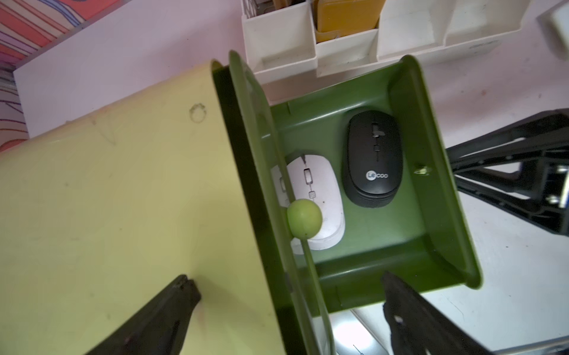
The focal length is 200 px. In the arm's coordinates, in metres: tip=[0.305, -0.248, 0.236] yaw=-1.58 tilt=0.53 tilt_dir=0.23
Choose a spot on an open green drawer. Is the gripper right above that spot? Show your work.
Open green drawer: pixel (443, 215)
Spot straight below the gripper: (285, 287)
Error right in the image ≈ 0.132 m
Error up in the image ≈ 0.020 m
Image right, in the arm's axes = (cos(yaw), sin(yaw)) = (cos(-1.58), sin(-1.58)) = (-0.009, -1.000)
Image up, in the arm's axes = (-sin(yaw), cos(yaw)) = (1.000, -0.009)
Move = error right × image right + error up × image up = 0.132 × (-0.009, -1.000) + 0.020 × (1.000, -0.009) = (0.019, -0.132) m
Goal = tip + move = (0.305, -0.248) + (0.019, -0.132) = (0.324, -0.380) m
Length of the move = √(0.019² + (-0.132)²) = 0.133 m
Lined up (within 0.02 m)? 0.133 ≥ 0.02, so no
